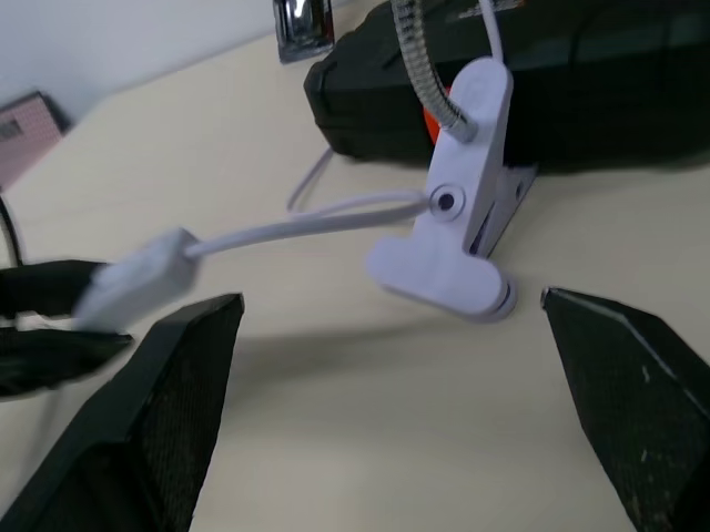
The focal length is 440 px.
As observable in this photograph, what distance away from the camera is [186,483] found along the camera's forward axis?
0.228 ft

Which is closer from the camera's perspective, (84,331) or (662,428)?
(662,428)

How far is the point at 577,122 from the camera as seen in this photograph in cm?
20.4

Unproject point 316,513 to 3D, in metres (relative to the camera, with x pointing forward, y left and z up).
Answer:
(0.159, 0.012, -0.091)

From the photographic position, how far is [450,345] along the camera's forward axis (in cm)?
18.6

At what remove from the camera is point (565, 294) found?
91 mm

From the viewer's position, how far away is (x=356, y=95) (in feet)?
0.877

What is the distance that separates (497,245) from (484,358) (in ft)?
0.207

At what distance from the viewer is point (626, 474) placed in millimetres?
71

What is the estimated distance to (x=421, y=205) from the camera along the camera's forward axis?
0.204m

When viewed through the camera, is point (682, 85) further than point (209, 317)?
Yes

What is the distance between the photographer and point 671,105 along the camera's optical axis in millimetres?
183

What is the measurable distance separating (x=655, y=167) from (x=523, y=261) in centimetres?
8.0

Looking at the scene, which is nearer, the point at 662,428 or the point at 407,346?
the point at 662,428

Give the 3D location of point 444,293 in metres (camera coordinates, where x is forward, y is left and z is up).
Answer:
(0.192, -0.042, -0.012)

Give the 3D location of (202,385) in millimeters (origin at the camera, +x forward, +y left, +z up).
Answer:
(76, 26, -21)

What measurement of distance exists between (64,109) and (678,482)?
1.035 metres

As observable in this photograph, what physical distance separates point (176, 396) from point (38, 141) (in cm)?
102.2

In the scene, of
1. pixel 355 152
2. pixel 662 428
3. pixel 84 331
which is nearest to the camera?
pixel 662 428

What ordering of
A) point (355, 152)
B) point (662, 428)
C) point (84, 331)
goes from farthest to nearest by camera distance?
point (355, 152), point (84, 331), point (662, 428)

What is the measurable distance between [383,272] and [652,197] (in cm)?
12.8

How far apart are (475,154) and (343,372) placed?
114 mm

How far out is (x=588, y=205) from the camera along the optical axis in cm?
20.8
